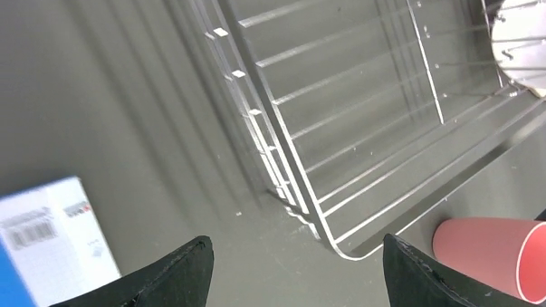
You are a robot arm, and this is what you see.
**Question:** Would turning the camera left swing it toward or away from the pink cup?
**Answer:** away from

**Question:** Suppose the pink cup gets flicked horizontally so it crosses the whole picture before leaving. Does it go left or right?
**Answer:** left

